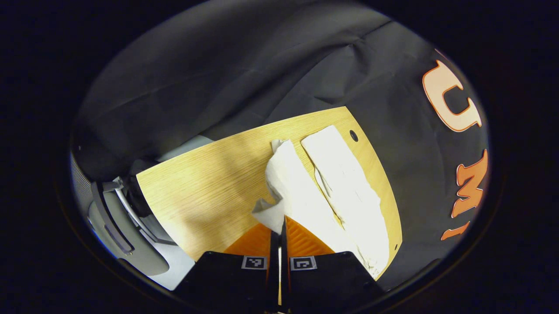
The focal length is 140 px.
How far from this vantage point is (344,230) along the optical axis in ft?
0.855

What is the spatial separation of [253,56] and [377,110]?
20.47 inches

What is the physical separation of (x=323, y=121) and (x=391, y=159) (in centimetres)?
42.8

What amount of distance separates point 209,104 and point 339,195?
1.996 feet

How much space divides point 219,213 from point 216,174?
0.059 meters

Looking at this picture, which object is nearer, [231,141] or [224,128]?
[231,141]

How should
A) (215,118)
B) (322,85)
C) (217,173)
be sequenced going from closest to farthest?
(217,173) < (322,85) < (215,118)

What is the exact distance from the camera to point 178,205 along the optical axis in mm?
132

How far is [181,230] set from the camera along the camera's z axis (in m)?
0.120

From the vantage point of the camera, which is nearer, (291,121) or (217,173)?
(217,173)

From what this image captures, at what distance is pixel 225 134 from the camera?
2.892 feet

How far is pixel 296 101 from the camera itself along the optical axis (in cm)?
55.7

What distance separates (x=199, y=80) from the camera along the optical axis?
0.343m

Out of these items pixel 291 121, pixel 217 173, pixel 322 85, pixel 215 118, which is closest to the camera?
pixel 217 173

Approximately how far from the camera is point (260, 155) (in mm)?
226

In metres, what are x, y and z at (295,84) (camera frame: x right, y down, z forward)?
(0.071, -0.354, 0.499)

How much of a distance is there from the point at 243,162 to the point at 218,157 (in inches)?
1.54

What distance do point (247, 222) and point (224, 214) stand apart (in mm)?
34

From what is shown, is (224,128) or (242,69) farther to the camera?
(224,128)

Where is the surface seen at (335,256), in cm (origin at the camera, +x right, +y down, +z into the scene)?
(3.5, 6.8, 6.1)

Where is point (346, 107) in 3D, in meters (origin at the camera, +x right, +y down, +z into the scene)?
(0.305, -0.265, 0.532)

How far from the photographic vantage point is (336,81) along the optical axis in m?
0.434

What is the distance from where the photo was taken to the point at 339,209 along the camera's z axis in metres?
0.268
